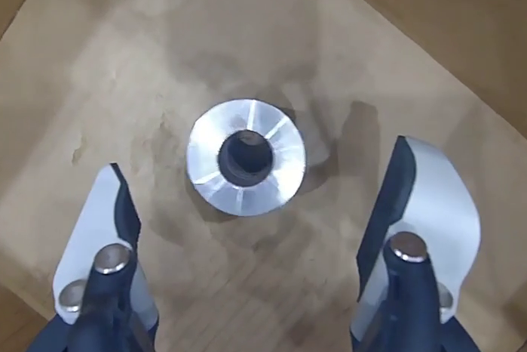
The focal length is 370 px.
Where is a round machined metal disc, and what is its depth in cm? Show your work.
Location: (245, 149)
Opposite edges: (186, 157), (305, 157)
Span in the image = 305 − 186 = 119 px
True span ≈ 3.9 cm
Distance = focal length × true span / span in the image = 370 × 3.9 / 119 = 12.1 cm
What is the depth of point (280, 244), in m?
0.172
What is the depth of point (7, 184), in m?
0.174
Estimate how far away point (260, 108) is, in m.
0.120
